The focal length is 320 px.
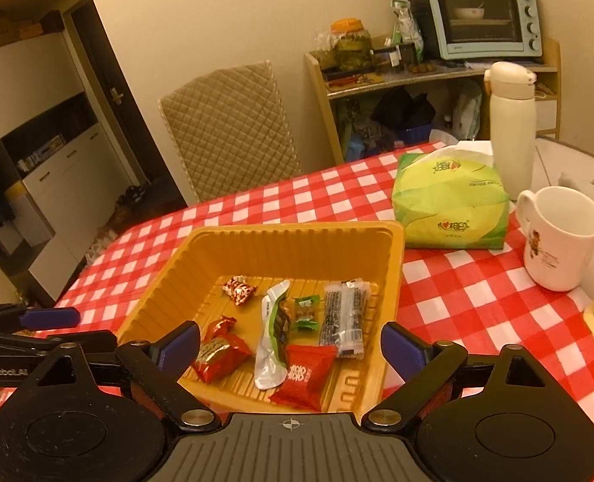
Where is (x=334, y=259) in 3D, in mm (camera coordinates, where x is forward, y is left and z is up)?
(348, -41, -20)

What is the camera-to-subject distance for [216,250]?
1.342ft

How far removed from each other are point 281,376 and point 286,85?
1171 mm

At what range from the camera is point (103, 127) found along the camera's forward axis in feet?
8.369

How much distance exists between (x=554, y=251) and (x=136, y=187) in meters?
3.280

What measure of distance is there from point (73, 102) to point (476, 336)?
3303 mm

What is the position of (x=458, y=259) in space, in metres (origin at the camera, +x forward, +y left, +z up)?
(0.328, -0.183, -0.020)

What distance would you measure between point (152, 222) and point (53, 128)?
2529mm

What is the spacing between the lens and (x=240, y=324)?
35.0 centimetres

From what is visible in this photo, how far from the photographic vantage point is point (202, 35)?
1021mm

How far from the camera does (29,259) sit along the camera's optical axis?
1.663 metres

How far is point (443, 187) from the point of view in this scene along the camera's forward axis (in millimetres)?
309

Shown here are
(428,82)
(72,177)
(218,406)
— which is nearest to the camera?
(218,406)

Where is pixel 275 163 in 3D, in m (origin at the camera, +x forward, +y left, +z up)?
(1.147, 0.080, 0.285)

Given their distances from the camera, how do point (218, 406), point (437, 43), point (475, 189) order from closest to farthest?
point (218, 406), point (475, 189), point (437, 43)

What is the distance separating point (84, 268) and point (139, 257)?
6.840ft

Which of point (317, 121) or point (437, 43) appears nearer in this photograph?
point (437, 43)

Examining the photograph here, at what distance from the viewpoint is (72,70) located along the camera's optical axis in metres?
2.102

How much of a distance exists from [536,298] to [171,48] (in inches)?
53.91

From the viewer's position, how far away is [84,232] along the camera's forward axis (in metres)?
2.163

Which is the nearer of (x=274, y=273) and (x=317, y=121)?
(x=274, y=273)

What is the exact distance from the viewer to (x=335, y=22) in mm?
920
